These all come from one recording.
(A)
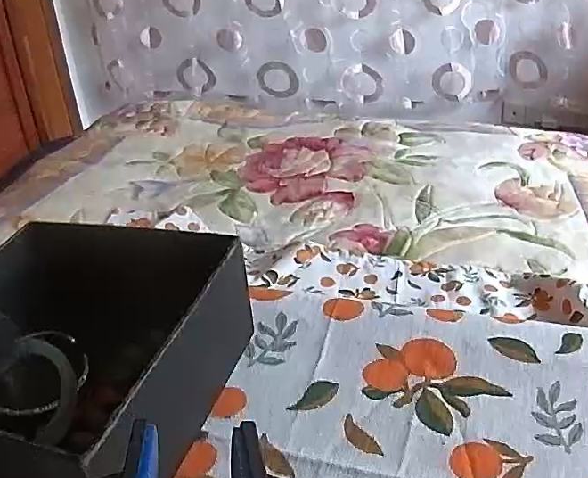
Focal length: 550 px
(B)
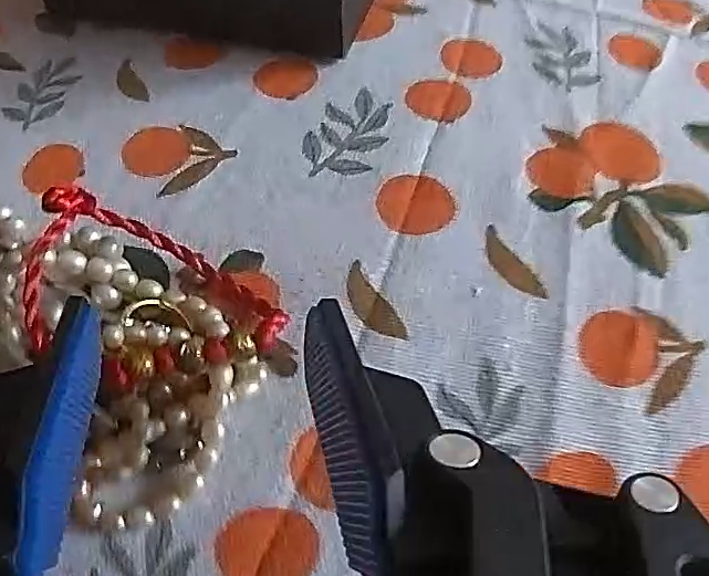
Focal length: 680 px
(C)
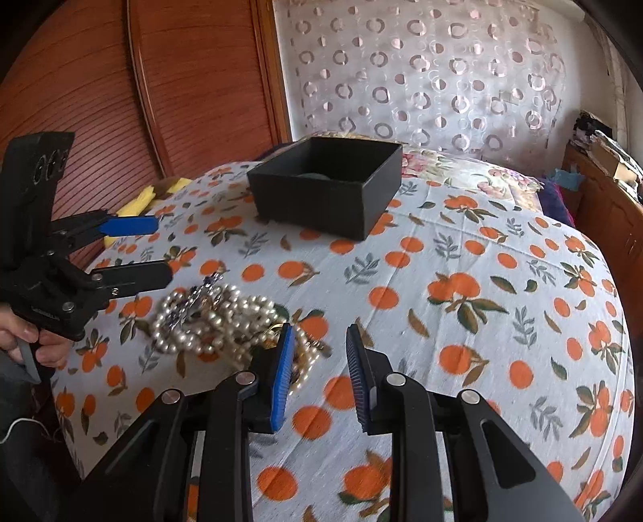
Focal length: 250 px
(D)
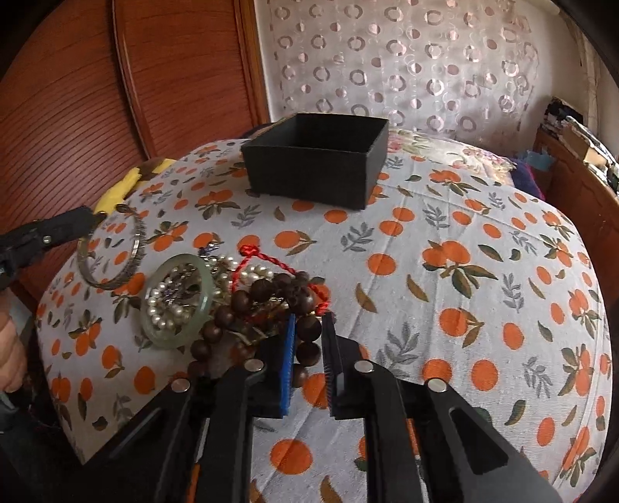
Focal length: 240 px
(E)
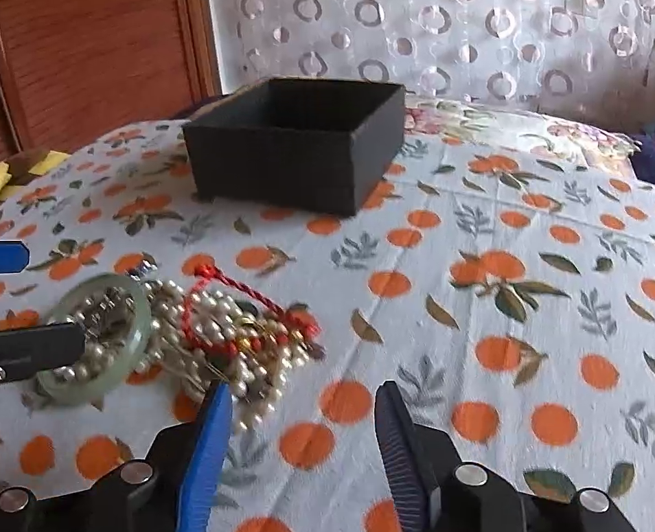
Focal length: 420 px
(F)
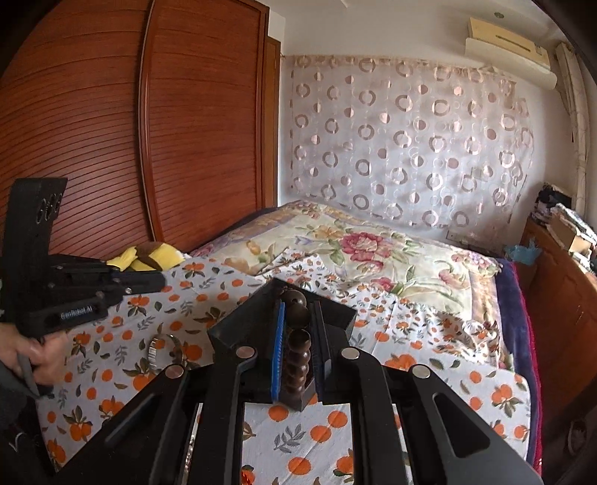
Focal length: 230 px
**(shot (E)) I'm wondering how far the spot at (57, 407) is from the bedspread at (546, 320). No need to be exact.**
24 cm.

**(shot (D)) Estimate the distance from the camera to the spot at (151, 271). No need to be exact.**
19 cm.

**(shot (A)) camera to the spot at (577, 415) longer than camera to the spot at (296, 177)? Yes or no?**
No.

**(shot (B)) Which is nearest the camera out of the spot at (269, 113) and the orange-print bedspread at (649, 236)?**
The orange-print bedspread at (649, 236).

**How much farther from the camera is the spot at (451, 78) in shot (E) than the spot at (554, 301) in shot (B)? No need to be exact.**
176 cm.

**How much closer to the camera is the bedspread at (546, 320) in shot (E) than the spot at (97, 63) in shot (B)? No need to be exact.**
3 cm.

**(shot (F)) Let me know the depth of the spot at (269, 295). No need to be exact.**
32 cm.

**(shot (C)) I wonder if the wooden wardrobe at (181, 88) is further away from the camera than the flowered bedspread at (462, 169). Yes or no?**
No.

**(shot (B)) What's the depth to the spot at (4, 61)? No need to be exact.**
22 cm.

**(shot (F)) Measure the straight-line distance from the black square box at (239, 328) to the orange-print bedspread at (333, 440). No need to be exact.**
18 cm.

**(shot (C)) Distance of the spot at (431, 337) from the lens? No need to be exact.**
15 cm.

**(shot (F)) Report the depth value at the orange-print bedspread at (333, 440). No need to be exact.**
17 cm.

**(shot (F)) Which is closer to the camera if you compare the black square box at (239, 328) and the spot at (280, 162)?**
The black square box at (239, 328).

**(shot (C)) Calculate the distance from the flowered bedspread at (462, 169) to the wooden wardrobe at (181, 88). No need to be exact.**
127 cm.

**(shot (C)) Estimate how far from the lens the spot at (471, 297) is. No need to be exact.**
16 cm.

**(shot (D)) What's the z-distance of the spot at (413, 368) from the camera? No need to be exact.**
12 cm.

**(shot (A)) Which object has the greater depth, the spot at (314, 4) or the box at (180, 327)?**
The spot at (314, 4).

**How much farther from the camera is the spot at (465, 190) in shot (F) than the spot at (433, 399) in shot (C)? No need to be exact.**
141 cm.

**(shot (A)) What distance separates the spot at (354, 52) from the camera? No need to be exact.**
196 cm.

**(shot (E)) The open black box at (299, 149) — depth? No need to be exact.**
25 cm.

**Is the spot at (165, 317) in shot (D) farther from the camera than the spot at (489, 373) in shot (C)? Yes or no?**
Yes.

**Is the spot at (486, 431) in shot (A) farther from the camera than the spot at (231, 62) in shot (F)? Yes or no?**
No.

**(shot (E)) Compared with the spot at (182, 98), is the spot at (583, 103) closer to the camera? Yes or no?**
No.

